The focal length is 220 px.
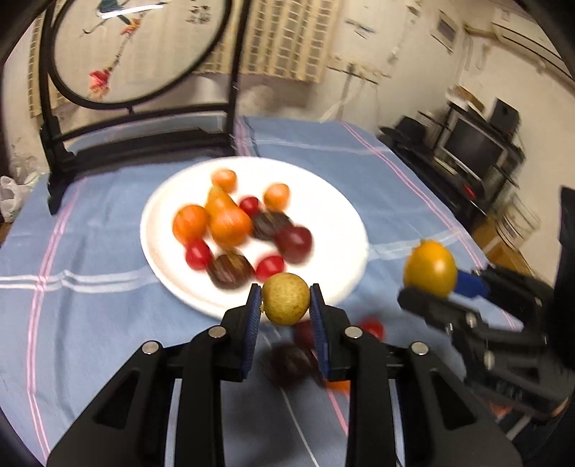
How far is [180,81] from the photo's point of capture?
0.806 feet

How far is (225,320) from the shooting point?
8.9 cm

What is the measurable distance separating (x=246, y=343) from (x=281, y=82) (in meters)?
1.106

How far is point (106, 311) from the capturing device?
0.507 feet

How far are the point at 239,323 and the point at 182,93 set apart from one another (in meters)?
1.039

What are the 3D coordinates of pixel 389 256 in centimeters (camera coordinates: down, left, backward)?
(2.7, -14.4, -27.9)

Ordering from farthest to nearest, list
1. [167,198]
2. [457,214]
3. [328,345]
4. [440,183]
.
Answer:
[440,183]
[457,214]
[167,198]
[328,345]

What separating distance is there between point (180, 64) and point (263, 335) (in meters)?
0.884

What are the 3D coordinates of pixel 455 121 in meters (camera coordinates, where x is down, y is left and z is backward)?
(-0.762, -1.132, -0.978)

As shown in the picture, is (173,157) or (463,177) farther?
(463,177)

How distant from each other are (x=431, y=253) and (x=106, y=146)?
1.456 feet

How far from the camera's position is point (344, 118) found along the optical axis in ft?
3.541

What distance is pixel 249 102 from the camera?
0.905 m

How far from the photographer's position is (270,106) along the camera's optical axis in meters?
0.946

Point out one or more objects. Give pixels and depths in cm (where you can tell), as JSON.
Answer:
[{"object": "dark plum", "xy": [288, 363], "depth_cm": 15.2}, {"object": "white plate", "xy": [334, 216], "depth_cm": 29.1}, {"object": "small yellow-green fruit", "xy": [286, 304], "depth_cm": 10.8}, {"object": "monitor", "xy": [474, 151]}]

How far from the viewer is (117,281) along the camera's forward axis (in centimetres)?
18.0

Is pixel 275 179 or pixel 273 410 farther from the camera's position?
pixel 275 179

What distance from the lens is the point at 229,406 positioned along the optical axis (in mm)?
132
